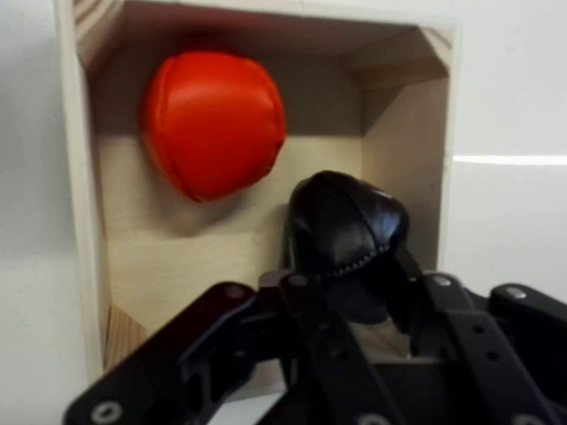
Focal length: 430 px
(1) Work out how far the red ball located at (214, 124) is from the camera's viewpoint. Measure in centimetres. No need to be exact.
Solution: ~15 centimetres
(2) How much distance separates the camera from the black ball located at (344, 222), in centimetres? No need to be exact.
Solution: ~16 centimetres
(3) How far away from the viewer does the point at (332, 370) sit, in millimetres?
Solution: ~83 millimetres
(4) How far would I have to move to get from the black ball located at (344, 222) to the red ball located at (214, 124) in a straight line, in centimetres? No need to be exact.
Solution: ~6 centimetres
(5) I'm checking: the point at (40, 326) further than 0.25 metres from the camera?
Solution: no
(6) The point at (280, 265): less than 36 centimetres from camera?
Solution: yes
